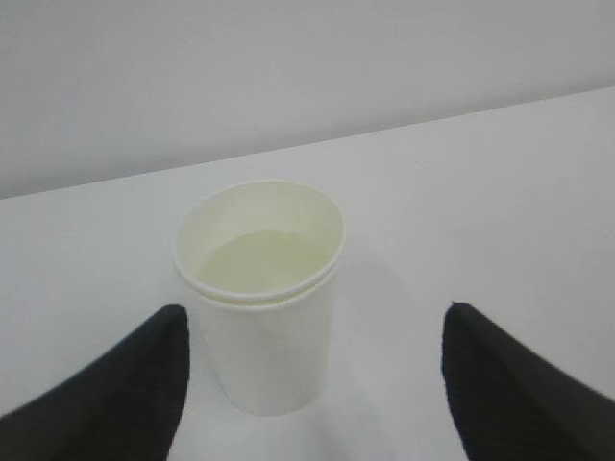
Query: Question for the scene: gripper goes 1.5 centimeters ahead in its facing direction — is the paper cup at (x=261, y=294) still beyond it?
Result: yes
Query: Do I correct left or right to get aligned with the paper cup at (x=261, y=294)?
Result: left
